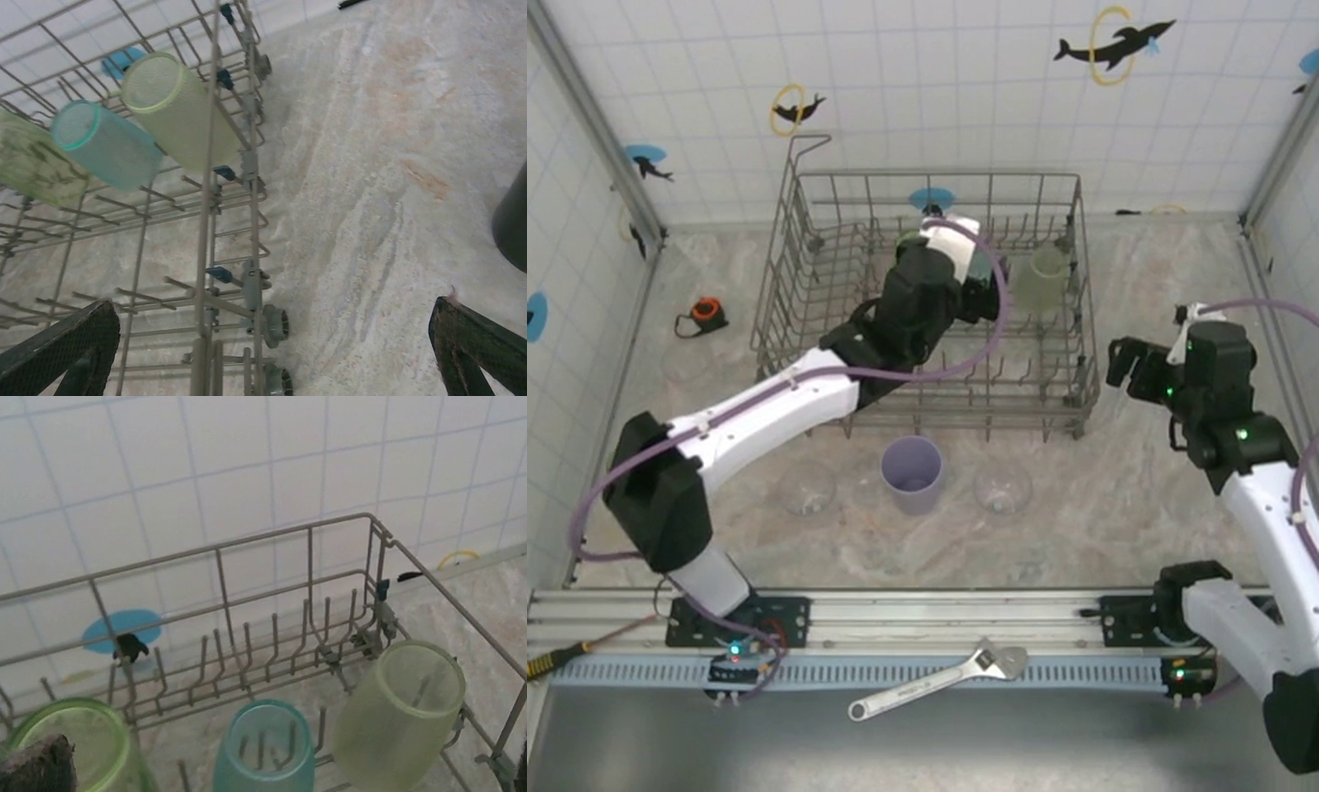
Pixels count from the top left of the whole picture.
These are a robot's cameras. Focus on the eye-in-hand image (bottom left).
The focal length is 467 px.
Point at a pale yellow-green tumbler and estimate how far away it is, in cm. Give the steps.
Position in the image: (399, 716)
Edges: (354, 688), (443, 746)
Size in the image = √((443 − 354)² + (746 − 688)²) = 106 px
Physical size ≈ 7.0 cm
Depth = focal length × physical size ÷ size in the image = 467 × 7.0 ÷ 106 = 30.8 cm
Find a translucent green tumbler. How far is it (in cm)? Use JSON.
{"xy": [90, 770], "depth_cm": 23.6}
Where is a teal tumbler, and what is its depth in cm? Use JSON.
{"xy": [262, 770], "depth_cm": 27.7}
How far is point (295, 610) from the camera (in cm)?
60.0
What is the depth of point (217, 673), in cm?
51.8
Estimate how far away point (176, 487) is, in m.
0.459
